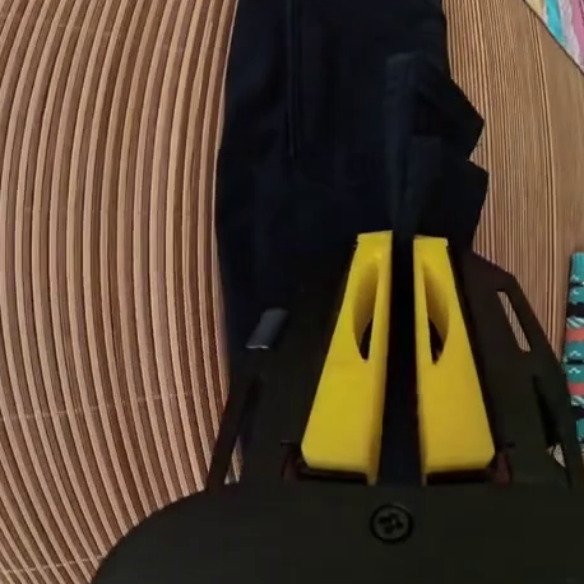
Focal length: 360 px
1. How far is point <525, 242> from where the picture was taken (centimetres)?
38.9 centimetres.
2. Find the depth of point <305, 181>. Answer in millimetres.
213 millimetres.
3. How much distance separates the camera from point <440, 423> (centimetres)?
6.5 centimetres.
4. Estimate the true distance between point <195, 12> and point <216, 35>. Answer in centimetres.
2.0 centimetres.
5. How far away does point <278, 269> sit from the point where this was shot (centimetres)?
21.5 centimetres.
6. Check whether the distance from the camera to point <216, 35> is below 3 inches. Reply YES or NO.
NO.
